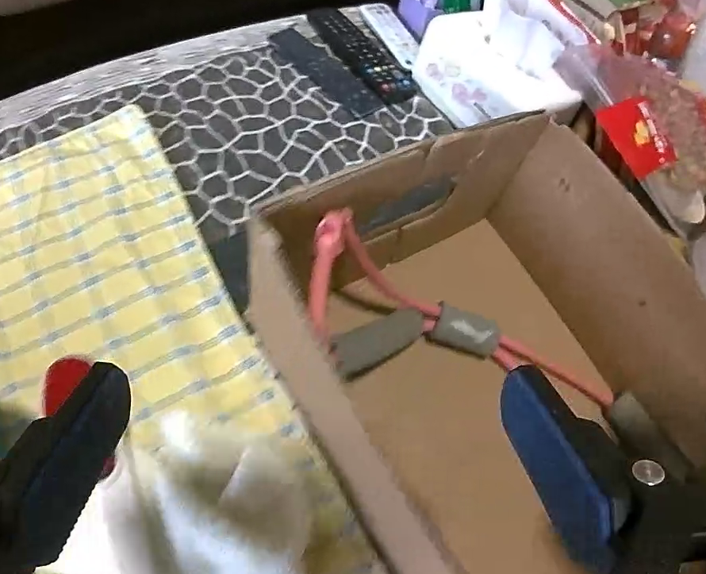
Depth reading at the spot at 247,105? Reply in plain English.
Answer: The distance between the lens and the spot at 247,105 is 18.9 inches.
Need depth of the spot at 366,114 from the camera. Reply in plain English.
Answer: The camera is separated from the spot at 366,114 by 19.7 inches.
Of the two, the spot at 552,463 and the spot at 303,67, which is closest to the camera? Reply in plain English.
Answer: Depth-wise, of the spot at 552,463 and the spot at 303,67, the nearer is the spot at 552,463.
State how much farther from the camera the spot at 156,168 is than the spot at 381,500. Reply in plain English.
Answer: In this image, the spot at 156,168 is behind the spot at 381,500 by roughly 7.2 inches.
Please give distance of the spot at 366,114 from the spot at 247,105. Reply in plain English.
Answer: Taking depth into account, the spot at 366,114 and the spot at 247,105 are 5.0 inches apart.
